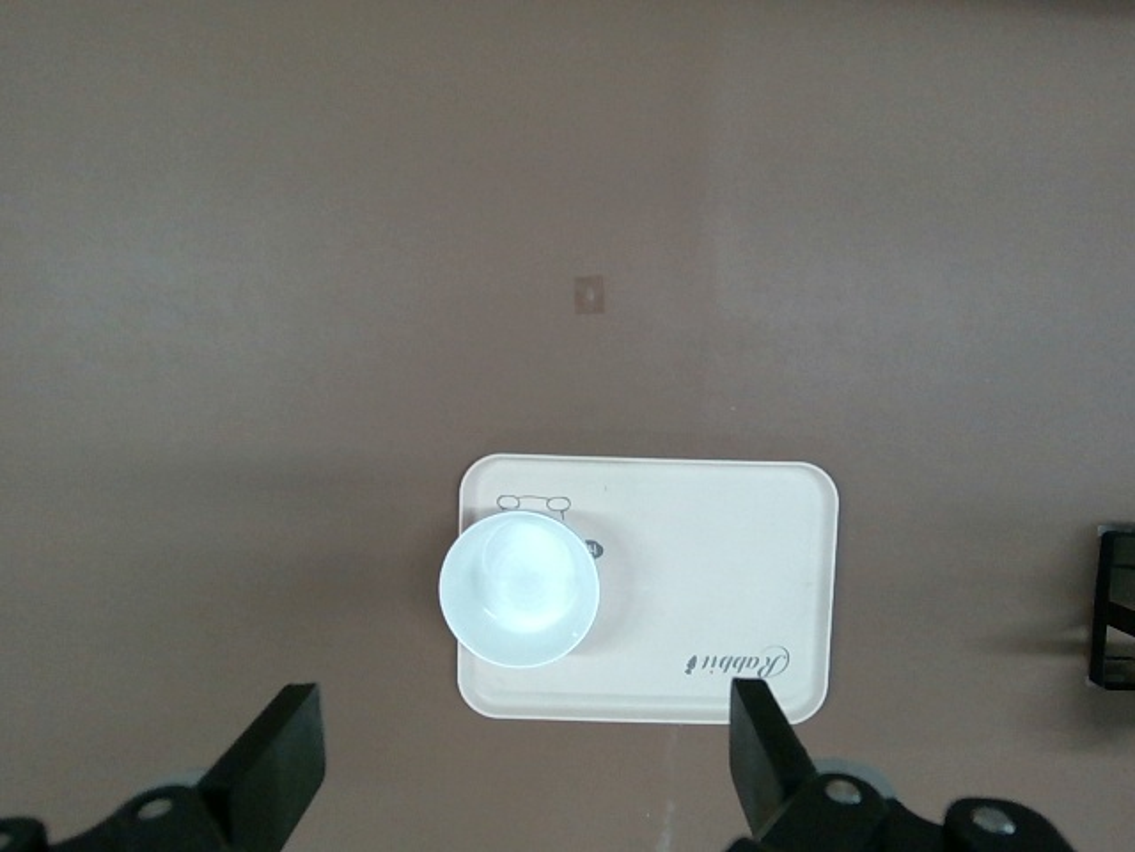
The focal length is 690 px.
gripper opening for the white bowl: 0.120 meters
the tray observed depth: 0.563 meters
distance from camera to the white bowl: 0.551 meters
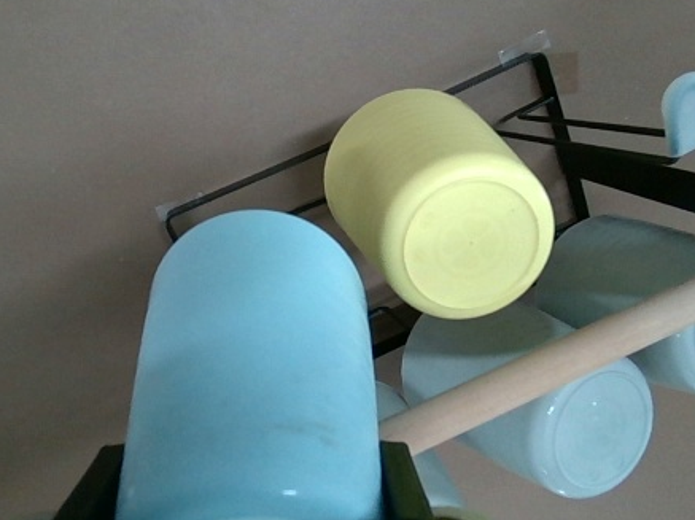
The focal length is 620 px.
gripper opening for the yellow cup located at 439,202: 0.059 meters
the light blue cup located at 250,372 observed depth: 0.140 meters
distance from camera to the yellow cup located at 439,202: 0.193 meters
